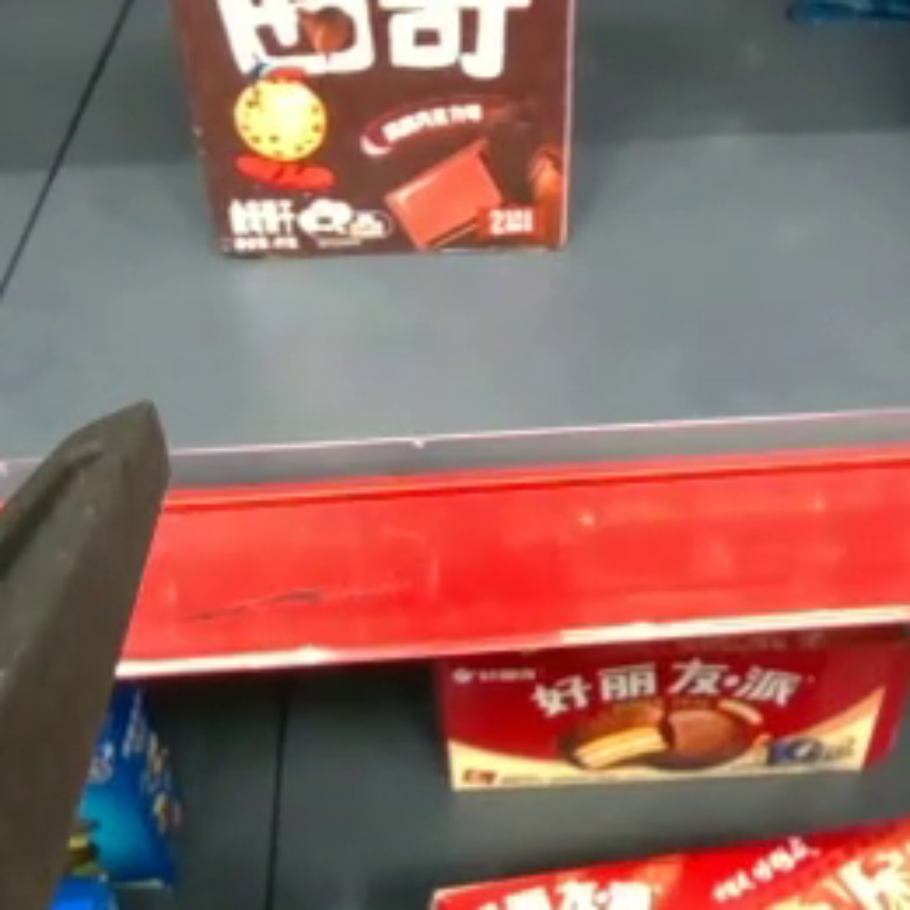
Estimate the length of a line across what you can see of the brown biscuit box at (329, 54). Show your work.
Actual size: about 8.8 cm
Edge pixels: (183, 54), (568, 54)
Size in the image = 568 - 183 = 385 px
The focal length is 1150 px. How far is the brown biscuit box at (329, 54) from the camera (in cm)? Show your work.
Distance from the camera = focal length * actual size / size in the image = 1150 * 8.8 / 385 = 26.3 cm
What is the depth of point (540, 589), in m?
0.245
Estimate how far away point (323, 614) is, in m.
0.242
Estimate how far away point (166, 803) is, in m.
0.618
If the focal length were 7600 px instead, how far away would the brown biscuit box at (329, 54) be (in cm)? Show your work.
Distance from the camera = focal length * actual size / size in the image = 7600 * 8.8 / 385 = 173.7 cm
